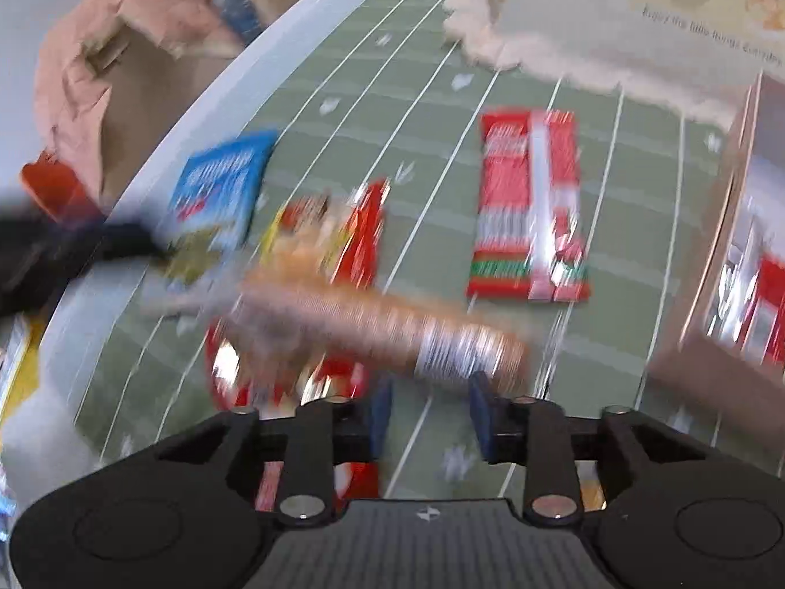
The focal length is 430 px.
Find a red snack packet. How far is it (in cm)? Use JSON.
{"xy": [530, 253], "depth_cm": 22.4}
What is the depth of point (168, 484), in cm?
5.4
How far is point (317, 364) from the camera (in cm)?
20.5
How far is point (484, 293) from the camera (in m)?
0.225
